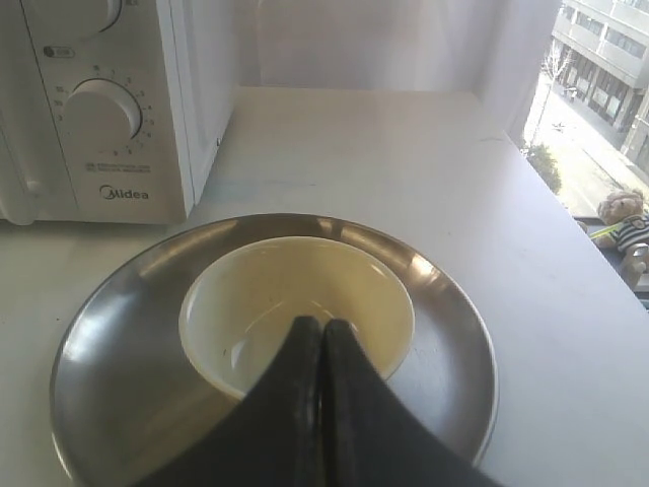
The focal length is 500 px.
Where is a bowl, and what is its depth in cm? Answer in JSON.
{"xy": [265, 305], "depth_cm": 32.6}
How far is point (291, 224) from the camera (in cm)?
40.7
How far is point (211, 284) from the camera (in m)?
0.297
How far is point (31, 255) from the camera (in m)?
0.392
